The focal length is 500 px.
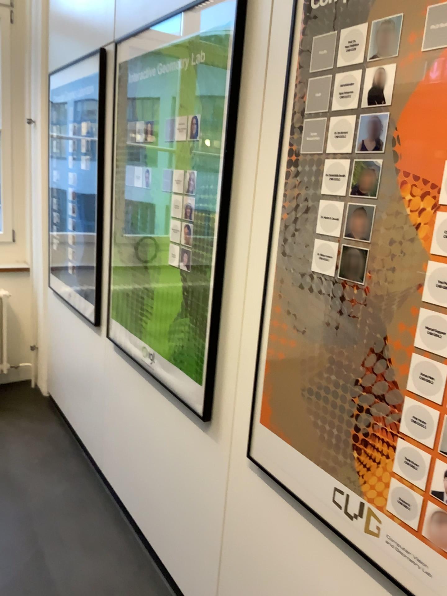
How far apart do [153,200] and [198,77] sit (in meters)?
0.48

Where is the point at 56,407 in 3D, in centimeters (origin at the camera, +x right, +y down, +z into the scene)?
(-115, 80, 343)

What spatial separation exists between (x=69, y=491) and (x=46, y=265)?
5.07 ft

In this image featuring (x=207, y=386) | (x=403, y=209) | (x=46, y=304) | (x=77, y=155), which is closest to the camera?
(x=403, y=209)

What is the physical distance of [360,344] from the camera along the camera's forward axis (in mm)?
1050

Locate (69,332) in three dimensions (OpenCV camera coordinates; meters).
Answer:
(-0.93, 0.25, 3.05)

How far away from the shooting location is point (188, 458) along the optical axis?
1.81m

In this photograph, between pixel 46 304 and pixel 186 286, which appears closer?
pixel 186 286

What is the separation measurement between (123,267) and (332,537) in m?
1.41

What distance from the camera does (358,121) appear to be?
103cm

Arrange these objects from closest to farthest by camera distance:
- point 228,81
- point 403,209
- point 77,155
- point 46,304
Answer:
1. point 403,209
2. point 228,81
3. point 77,155
4. point 46,304

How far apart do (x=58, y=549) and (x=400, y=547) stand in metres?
1.69

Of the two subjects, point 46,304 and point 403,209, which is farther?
point 46,304

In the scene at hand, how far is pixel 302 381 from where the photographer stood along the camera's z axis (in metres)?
1.22

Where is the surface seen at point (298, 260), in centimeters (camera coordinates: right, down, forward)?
(18, -7, 121)

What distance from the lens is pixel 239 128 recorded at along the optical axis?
1414 millimetres

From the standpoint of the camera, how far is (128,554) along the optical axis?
2.15 meters

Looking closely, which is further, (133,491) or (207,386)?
(133,491)

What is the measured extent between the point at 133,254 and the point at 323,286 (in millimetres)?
1167

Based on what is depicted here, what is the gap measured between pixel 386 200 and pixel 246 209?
50 centimetres

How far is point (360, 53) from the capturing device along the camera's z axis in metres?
1.01

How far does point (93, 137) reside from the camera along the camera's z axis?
243 centimetres

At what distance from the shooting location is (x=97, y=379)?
2641 millimetres
